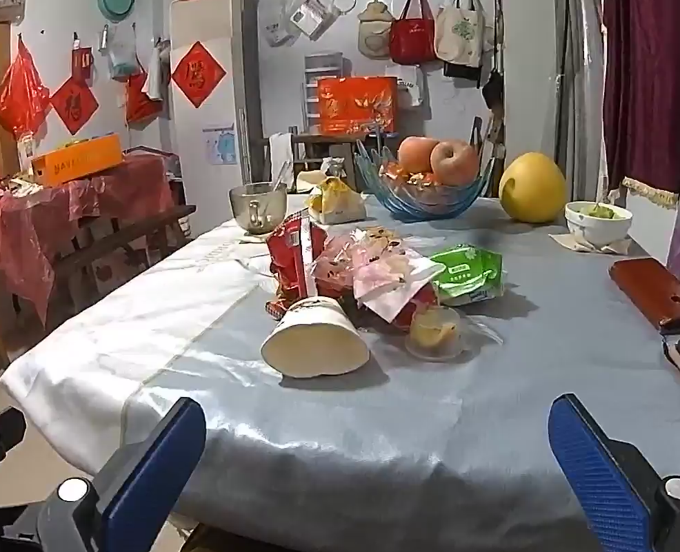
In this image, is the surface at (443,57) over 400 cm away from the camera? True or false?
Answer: false
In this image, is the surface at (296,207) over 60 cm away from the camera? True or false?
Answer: true
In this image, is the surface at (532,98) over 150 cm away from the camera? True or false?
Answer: true
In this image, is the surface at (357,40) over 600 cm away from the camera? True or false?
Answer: false
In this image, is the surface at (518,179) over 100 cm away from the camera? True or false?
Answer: false
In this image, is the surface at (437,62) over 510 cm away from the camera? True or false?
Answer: false
